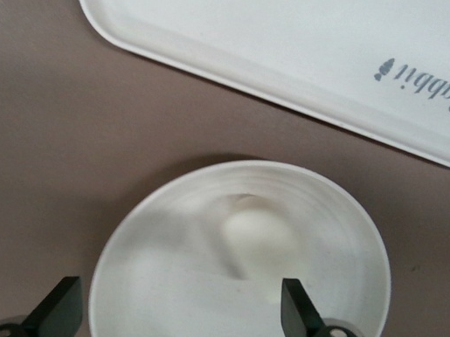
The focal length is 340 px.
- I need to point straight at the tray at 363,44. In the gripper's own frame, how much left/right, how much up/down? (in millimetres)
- The alignment correction needed for the tray at 363,44 in the tool frame is 109 mm to the right and 135 mm up.
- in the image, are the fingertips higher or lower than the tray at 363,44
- The fingertips are lower in the image.
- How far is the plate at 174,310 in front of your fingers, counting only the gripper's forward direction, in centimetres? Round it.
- 7 cm ahead.
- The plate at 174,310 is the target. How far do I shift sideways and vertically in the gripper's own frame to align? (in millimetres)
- Move 10 mm to the left and 41 mm down.
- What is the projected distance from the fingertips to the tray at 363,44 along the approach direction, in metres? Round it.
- 0.05 m ahead.
